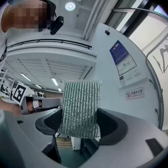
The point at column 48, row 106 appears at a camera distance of 12.1cm.
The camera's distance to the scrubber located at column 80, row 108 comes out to 8.1cm.
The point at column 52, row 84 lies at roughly 384.0cm from the camera.
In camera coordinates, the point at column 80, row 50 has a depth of 147.1cm.
